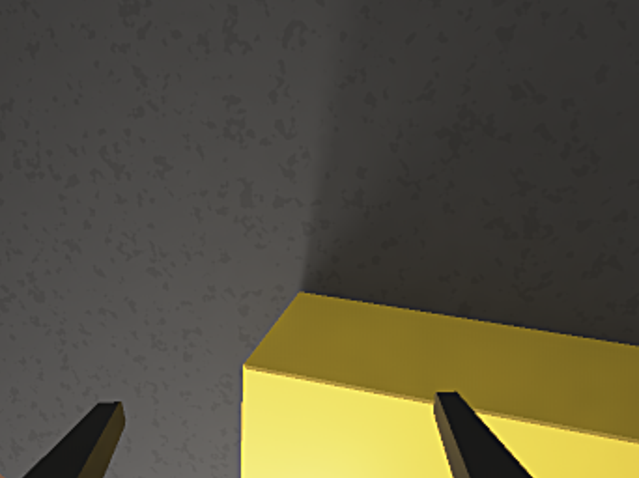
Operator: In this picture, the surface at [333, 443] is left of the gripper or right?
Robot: Right
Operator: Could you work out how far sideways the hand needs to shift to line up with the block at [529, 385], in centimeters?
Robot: Right: 8.6 centimeters
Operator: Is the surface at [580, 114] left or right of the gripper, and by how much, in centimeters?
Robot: Right: 11.1 centimeters
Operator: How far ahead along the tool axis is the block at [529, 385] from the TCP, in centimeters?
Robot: Roughly 4.0 centimeters
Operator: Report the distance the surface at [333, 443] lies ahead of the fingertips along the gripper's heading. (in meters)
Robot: Roughly 0.033 meters
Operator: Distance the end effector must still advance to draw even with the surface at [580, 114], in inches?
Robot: Roughly 3.7 inches
